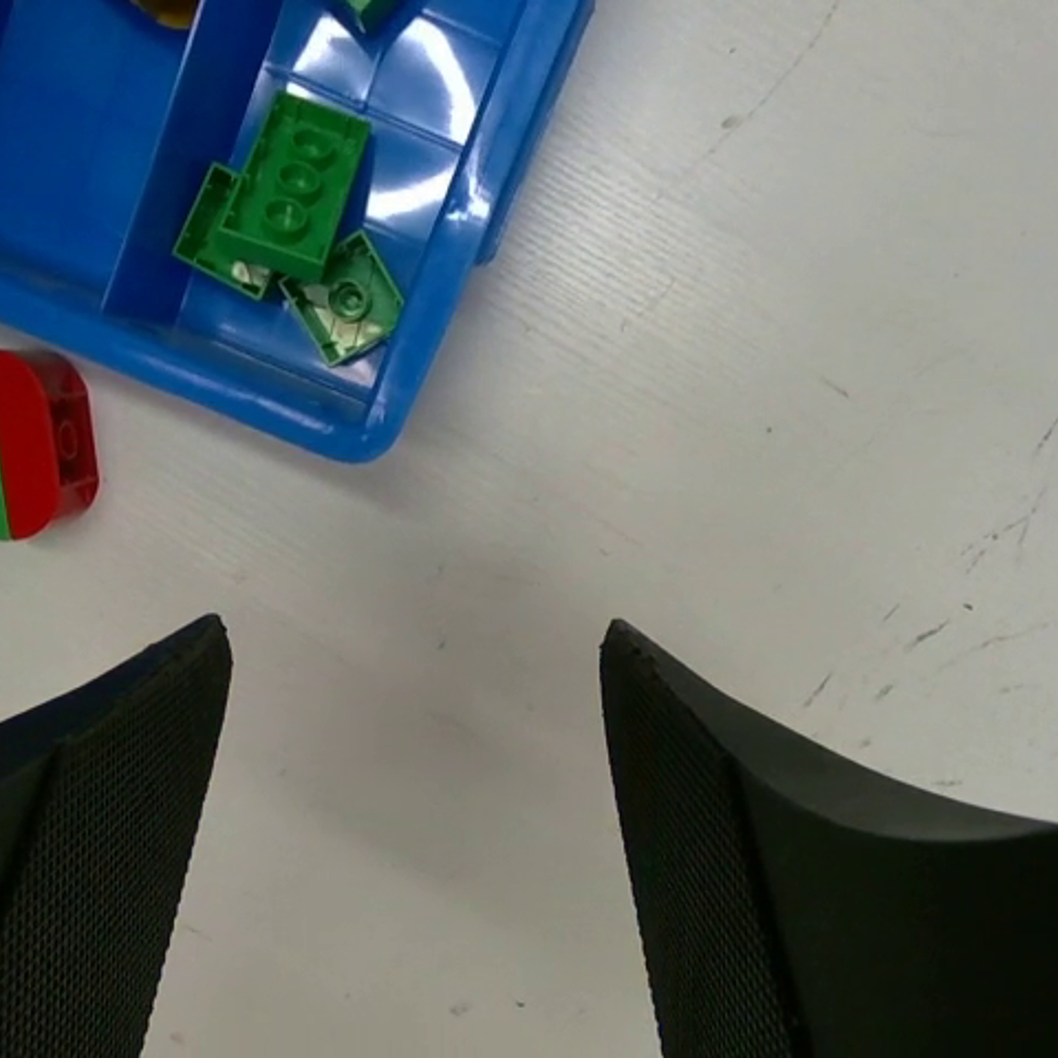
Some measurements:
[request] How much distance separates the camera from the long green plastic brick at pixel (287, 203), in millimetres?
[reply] Estimated at 257 millimetres.
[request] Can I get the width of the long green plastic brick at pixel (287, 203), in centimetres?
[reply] Around 3.3 centimetres across.
